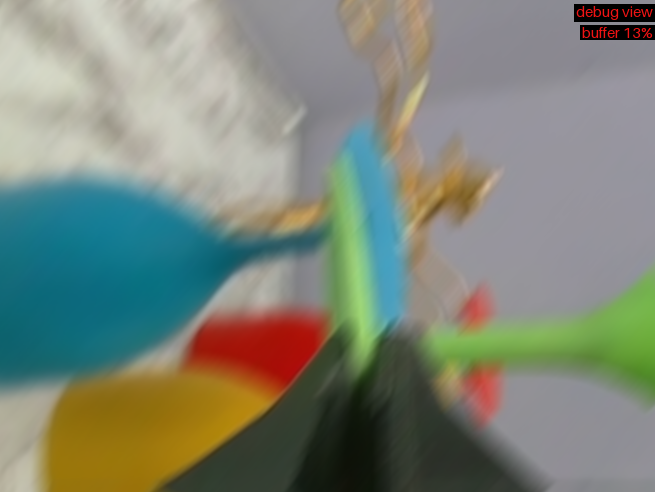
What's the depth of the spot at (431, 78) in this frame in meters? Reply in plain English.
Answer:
Looking through the camera, the spot at (431, 78) is about 1.108 m away.
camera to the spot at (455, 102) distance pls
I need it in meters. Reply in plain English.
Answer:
The z-distance from the camera to the spot at (455, 102) is 1.139 m.
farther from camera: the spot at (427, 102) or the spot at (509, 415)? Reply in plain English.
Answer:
Of the spot at (427, 102) and the spot at (509, 415), the more remote from the camera is the spot at (427, 102).
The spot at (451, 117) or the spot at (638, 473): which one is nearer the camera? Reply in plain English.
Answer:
Of the two, the spot at (451, 117) and the spot at (638, 473), the one nearest the camera is the spot at (638, 473).
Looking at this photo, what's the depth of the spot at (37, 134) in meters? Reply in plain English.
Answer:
The spot at (37, 134) has a depth from the camera of 0.627 m.
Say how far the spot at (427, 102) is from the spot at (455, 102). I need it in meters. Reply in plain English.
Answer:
The Euclidean distance from the spot at (427, 102) to the spot at (455, 102) measures 0.039 m.
